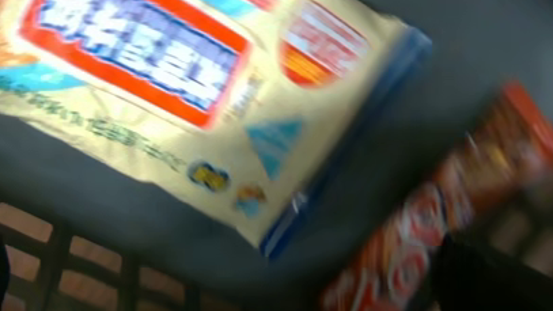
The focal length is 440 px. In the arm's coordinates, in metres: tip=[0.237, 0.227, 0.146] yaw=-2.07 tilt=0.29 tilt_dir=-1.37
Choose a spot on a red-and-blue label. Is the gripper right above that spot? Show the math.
Red-and-blue label: at (132, 71)
Spot straight below the gripper: (166, 120)
Gap right in the image: about -0.013 m
Gap up in the image: about 0.021 m
Image right, in the arm's axes = (cos(yaw), sin(yaw)) = (cos(-2.07), sin(-2.07)) = (-0.479, -0.878)
Image up, in the arm's axes = (-sin(yaw), cos(yaw)) = (0.878, -0.479)
Move = gap right * image right + gap up * image up = -0.013 * (-0.479, -0.878) + 0.021 * (0.878, -0.479) = (0.025, 0.001) m
New position = tip + move = (0.237, 0.227) + (0.025, 0.001) = (0.262, 0.228) m
Length of the move = sqrt(0.025^2 + 0.001^2) = 0.025 m
Lined up (within 0.02 m)? 0.025 >= 0.02, so no
